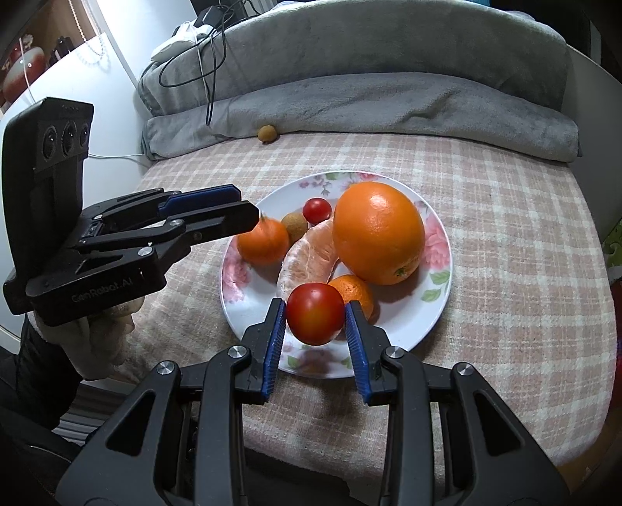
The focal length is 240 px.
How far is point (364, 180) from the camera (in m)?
0.21
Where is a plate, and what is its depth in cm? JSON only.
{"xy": [409, 308], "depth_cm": 14.7}
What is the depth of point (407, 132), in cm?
28.0
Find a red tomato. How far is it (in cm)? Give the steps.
Position in the image: (316, 308)
Opposite edges: (315, 282), (315, 345)
Size in the image = 345 - 282 = 63 px
Actual size: about 3.2 cm
Distance = focal length * actual size / size in the image = 240 * 3.2 / 63 = 12.2 cm
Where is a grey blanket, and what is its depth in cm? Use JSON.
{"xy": [404, 102], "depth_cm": 25.9}
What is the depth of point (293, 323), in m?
0.12
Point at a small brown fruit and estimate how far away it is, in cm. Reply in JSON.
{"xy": [266, 134], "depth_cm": 33.6}
